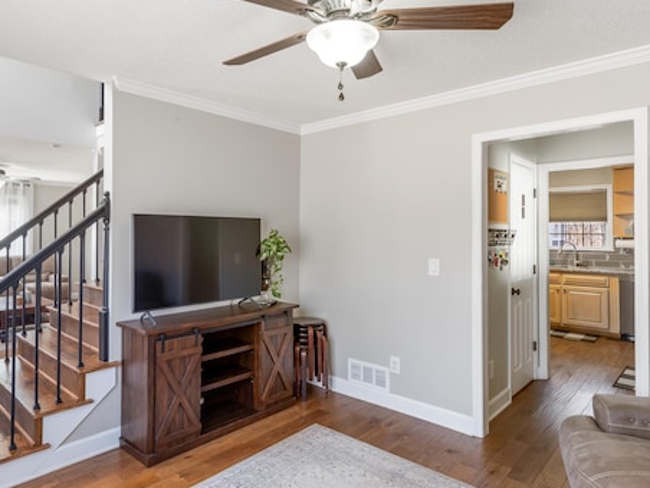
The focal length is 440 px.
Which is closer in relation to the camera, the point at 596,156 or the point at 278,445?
the point at 278,445

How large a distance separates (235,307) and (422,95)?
2.19 meters

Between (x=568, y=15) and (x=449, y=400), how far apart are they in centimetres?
259

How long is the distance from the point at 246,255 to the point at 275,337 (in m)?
0.69

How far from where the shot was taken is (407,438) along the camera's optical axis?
3222 mm

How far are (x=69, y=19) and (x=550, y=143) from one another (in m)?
4.20

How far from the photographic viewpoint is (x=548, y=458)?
3035 mm

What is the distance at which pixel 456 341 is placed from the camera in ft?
11.1

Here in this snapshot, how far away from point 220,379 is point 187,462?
0.62m

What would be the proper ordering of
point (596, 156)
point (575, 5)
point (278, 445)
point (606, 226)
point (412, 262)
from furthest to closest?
point (606, 226) → point (596, 156) → point (412, 262) → point (278, 445) → point (575, 5)

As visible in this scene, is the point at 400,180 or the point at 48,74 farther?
the point at 48,74

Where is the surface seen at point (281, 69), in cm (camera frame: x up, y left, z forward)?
(110, 28, 268)

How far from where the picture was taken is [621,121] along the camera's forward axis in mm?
2741

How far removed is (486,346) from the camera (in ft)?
10.9

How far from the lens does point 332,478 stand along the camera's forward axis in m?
2.64

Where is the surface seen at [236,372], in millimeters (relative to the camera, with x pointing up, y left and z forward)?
(-985, 698, 3363)

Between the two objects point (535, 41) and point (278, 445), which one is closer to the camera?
point (535, 41)

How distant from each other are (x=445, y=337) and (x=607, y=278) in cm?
401

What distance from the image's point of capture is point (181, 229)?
9.91ft

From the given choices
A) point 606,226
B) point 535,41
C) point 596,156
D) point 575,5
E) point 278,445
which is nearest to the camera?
point 575,5

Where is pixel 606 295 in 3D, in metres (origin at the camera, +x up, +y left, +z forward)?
(-0.67, -3.67, 6.29)

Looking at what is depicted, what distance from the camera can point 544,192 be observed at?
4583 mm

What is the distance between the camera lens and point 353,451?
9.76ft
